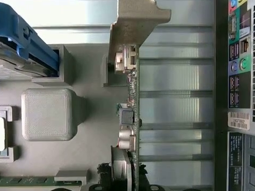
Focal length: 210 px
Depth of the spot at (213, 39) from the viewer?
261 millimetres.

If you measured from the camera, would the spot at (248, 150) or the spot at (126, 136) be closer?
The spot at (126, 136).

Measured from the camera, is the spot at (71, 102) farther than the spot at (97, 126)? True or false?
False.

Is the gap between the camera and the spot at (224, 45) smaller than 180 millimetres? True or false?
False.

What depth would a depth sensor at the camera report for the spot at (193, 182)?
263 millimetres.

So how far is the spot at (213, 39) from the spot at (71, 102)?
209 millimetres.

